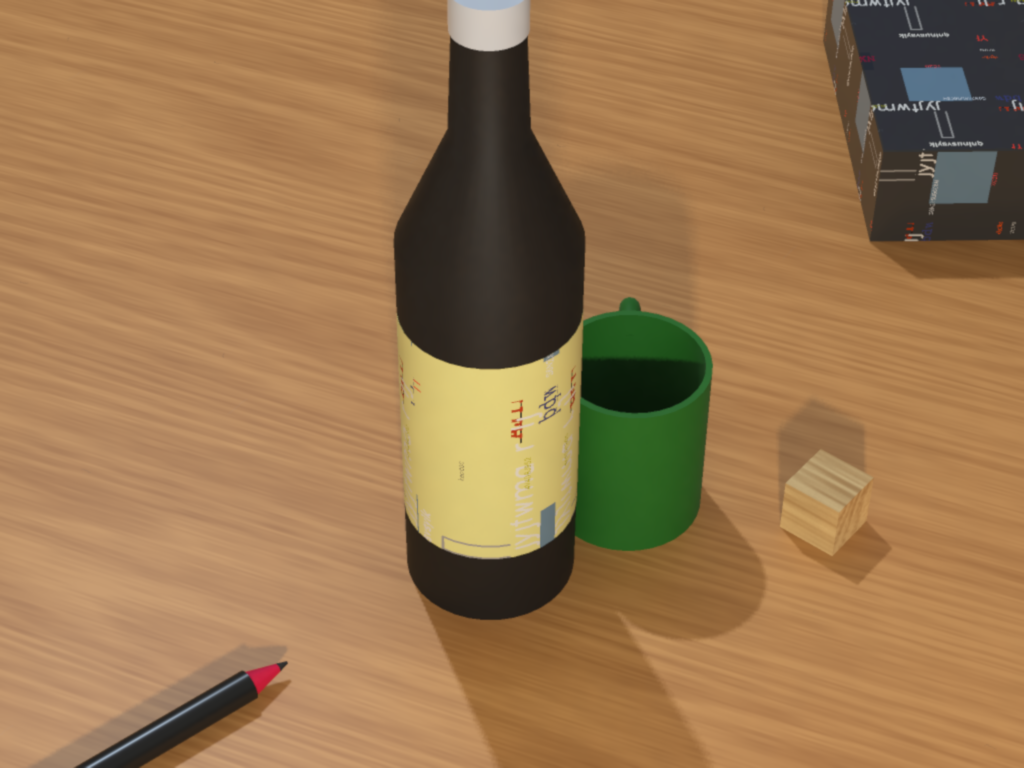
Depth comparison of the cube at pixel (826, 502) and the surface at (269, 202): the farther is the surface at (269, 202).
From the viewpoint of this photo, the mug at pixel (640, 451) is 933 mm away.
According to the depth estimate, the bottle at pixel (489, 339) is 833 mm from the camera.
